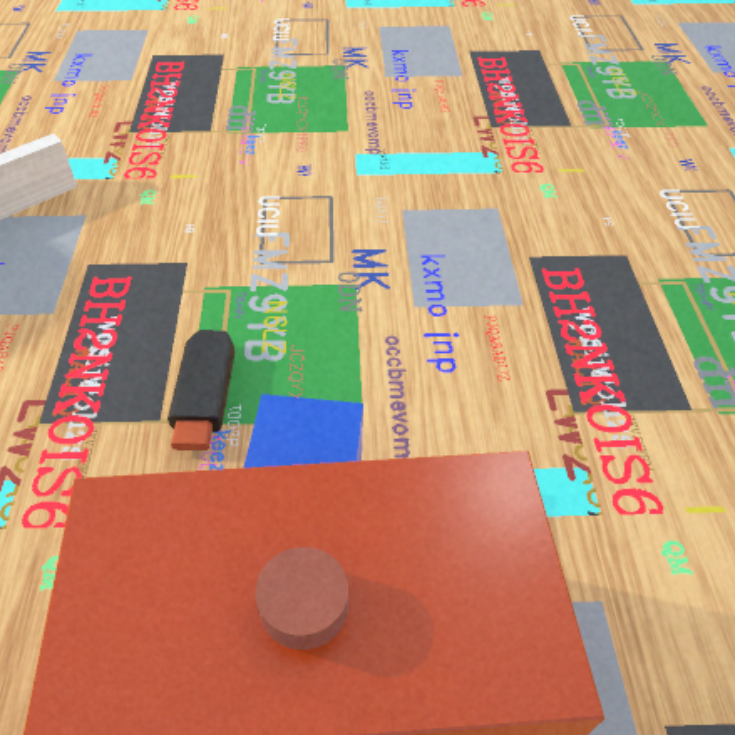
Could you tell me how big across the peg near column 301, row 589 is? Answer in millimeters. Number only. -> 18
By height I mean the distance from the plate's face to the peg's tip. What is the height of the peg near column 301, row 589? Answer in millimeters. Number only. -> 8
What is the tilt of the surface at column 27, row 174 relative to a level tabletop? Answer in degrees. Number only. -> 90
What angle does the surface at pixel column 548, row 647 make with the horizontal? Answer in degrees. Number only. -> 0
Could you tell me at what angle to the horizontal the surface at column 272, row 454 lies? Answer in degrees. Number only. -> 0
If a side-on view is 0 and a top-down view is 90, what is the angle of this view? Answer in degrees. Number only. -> 49
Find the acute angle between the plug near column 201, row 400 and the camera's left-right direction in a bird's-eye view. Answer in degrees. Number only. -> 89
